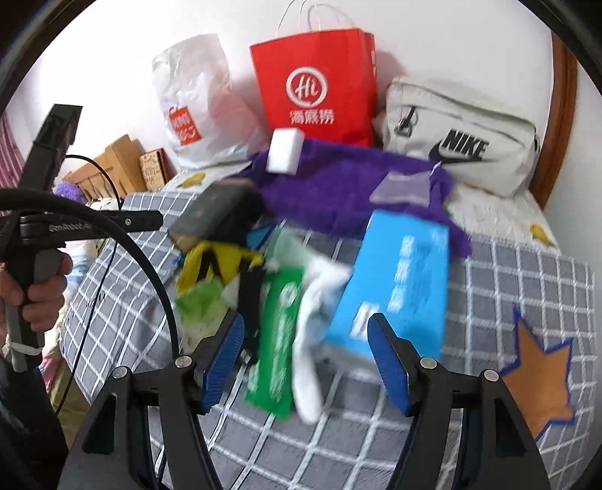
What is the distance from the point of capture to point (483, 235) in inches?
10.78

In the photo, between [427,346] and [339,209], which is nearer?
[427,346]

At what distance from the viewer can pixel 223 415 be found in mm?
173

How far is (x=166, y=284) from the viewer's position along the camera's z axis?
285mm

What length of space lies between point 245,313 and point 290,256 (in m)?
0.07

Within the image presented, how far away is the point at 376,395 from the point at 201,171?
578mm

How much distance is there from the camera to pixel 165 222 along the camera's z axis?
38.3 cm

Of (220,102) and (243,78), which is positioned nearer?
(220,102)

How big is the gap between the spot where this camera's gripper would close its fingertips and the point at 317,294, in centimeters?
4.7

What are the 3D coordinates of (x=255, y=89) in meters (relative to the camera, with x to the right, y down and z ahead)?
(-0.135, -0.441, 0.487)

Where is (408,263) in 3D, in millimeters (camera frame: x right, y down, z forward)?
(92, 7, 192)

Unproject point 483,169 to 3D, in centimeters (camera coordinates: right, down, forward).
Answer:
(33.1, -15.9, 31.3)

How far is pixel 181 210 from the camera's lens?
1.280 feet

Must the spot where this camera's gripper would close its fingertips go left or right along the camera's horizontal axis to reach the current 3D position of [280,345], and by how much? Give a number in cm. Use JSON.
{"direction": "left", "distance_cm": 2.2}

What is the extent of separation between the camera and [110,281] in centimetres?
30.4

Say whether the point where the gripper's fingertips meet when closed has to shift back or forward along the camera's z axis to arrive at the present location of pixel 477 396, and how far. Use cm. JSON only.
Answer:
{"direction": "back", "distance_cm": 7.7}

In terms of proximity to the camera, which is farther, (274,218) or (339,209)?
(274,218)

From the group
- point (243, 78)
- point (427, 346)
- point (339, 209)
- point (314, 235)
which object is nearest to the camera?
point (427, 346)

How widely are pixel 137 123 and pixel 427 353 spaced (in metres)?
1.11

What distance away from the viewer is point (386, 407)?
162 millimetres

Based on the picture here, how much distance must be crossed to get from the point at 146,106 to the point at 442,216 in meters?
0.98

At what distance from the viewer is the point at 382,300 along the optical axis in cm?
17.5

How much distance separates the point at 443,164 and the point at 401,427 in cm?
40.8

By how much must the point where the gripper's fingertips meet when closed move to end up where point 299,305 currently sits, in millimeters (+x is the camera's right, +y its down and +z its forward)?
(-6, 2, 46)

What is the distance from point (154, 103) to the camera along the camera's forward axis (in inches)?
22.19

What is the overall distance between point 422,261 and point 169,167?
0.98 metres

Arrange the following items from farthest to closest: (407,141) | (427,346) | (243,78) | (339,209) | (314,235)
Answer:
1. (243,78)
2. (407,141)
3. (314,235)
4. (339,209)
5. (427,346)
